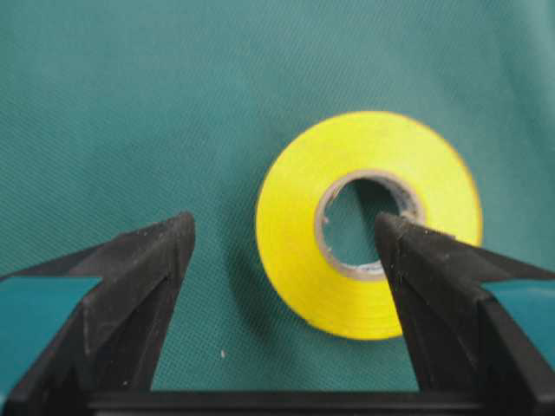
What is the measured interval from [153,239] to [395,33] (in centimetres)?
11.8

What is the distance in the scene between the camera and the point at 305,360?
192 millimetres

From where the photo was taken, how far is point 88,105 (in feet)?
0.612

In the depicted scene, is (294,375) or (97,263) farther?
(294,375)

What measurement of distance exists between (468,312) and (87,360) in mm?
69

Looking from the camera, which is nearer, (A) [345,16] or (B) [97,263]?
(B) [97,263]

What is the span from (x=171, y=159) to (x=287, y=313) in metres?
0.066

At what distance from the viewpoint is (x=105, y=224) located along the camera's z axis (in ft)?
0.612

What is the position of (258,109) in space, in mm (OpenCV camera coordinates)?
(-4, -33, 191)

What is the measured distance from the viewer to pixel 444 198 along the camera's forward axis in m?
0.177

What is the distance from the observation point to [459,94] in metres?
0.196

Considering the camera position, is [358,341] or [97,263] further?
[358,341]

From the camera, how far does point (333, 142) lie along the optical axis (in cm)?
17.4

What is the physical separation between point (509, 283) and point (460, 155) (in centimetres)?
10.1

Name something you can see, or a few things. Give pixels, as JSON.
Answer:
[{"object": "yellow tape", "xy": [368, 224]}]

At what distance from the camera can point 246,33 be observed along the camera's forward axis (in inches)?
7.50

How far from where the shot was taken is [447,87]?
195 millimetres

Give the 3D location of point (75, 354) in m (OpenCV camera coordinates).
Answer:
(-0.032, 0.025, 0.090)
